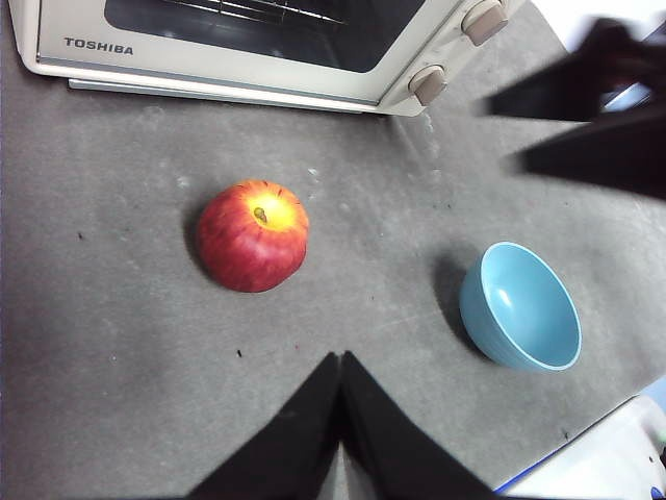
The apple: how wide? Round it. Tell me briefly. The width across the apple works out to 3 inches.
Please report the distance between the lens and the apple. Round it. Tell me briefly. From the viewpoint of this photo, the apple is 12 inches away.
